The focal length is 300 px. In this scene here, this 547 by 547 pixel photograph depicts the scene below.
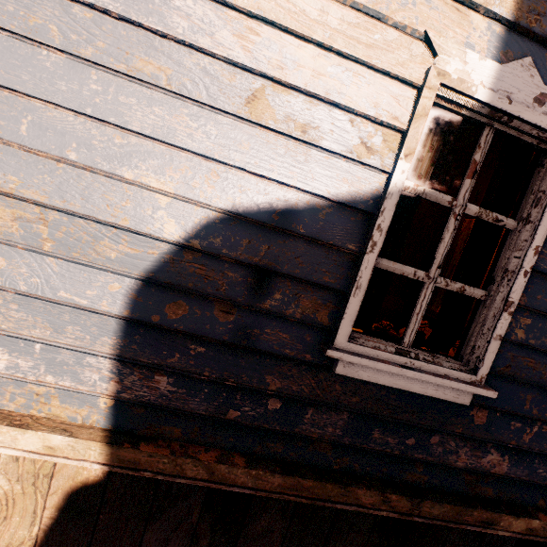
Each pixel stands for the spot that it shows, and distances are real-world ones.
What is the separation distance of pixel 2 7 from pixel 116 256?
1075mm

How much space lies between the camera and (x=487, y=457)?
1.89m

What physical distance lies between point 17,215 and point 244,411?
1442 mm

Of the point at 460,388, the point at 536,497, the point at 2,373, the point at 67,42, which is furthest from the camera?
the point at 536,497

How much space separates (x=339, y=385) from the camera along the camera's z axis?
1.69m

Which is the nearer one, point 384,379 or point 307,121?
point 307,121

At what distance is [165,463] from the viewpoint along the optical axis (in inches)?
61.2

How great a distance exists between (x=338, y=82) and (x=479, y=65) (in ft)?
2.30

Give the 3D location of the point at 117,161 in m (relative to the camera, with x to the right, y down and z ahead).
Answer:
(-0.70, -0.50, 1.36)

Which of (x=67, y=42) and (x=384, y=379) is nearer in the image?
(x=67, y=42)

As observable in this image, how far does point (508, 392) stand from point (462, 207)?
3.83 ft

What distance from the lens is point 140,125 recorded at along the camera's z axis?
1342mm

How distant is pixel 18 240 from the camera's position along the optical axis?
1.38 m

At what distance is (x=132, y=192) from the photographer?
1.40 meters

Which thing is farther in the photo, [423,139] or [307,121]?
[423,139]

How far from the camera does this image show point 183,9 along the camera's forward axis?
1.28 metres

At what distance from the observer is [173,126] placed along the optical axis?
1.36 meters

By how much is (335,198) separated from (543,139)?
1.18m

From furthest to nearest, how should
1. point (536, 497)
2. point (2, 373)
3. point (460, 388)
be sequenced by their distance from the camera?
point (536, 497)
point (460, 388)
point (2, 373)

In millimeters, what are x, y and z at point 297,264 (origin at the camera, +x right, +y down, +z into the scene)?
(125, -46, 1533)

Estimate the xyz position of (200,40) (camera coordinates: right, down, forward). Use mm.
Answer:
(-316, -1018, 1301)

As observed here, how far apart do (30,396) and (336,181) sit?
185 centimetres

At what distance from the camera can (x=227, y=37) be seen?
131 centimetres
